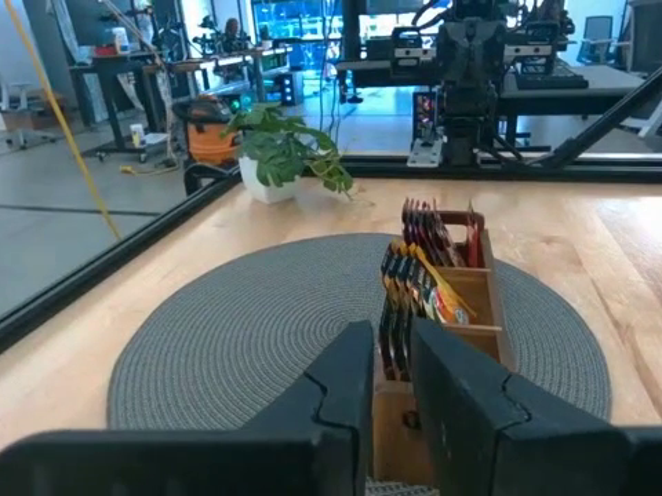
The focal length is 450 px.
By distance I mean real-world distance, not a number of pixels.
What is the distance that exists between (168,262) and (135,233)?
0.235 feet

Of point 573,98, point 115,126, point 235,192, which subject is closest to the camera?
point 235,192

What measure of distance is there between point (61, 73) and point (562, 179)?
3.985 metres

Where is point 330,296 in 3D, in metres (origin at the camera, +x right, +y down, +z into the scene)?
(0.000, 0.044, 0.406)

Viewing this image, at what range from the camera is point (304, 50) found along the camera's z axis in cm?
399.3

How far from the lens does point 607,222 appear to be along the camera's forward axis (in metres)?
0.513

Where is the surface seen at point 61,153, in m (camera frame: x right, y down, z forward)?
(-2.401, -0.842, 4.043)

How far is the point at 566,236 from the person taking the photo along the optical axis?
1.605 feet

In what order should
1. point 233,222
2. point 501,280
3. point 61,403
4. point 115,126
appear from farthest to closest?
point 115,126 → point 233,222 → point 501,280 → point 61,403

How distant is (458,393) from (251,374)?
267mm

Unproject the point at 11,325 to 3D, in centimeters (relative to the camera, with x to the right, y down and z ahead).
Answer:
(-26.5, 6.5, 37.6)

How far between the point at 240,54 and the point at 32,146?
2319 mm

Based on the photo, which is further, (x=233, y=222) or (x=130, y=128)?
(x=130, y=128)

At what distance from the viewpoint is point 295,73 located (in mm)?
3999

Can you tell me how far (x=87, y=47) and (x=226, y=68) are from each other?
1.005 m

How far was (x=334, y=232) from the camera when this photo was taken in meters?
0.537

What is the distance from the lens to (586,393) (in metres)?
0.280

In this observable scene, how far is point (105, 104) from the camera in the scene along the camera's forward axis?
139.33 inches

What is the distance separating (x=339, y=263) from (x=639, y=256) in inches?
11.92

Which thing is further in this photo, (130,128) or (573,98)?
(130,128)

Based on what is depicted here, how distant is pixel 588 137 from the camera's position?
0.649 m

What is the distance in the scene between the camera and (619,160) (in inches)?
26.70

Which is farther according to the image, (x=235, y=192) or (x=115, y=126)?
(x=115, y=126)
